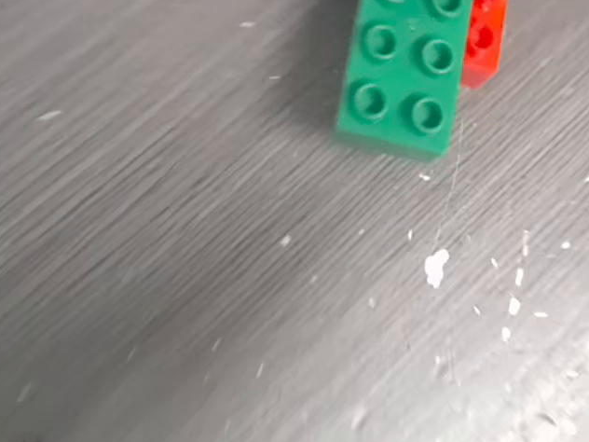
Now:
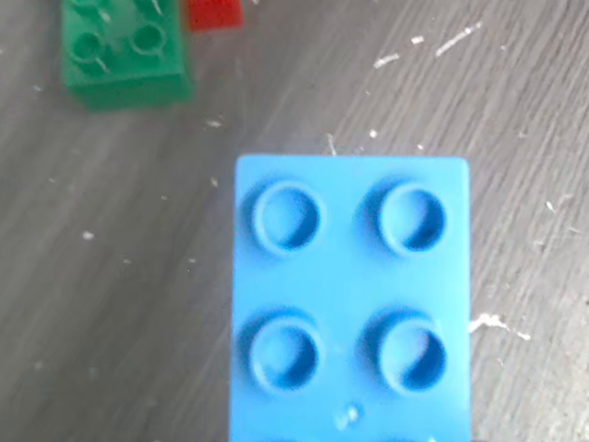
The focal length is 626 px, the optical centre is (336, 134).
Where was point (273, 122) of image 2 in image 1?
[478, 197]
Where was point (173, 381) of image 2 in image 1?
[326, 407]
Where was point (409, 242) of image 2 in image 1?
moved
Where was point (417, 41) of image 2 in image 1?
out of view
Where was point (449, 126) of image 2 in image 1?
out of view
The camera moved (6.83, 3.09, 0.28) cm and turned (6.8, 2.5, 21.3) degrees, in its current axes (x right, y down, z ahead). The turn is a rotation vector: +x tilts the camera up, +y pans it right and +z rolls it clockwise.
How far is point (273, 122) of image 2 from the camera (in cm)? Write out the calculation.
Match in image 1: (478, 197)
Lens distortion: small
Without the rotation = (478, 197) rotated by (-6.8, -2.5, -21.3) degrees = (479, 219)
Shift in x = 479 - 273 = 206 px
Pixels from centre = 479 - 336 = 143 px
Depth = (focal length * move right - pixels from centre * move ahead) / shift = (626 * 6.83 - 143 * 0.28) / 206 = (4275.58 - 40.04) / 206 = 4235.54 / 206 = 20.6 cm
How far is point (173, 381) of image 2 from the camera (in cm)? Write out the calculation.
Match in image 1: (326, 407)
Lens distortion: small, but non-square pixels can throw off triangulation
Depth: about 17.8 cm
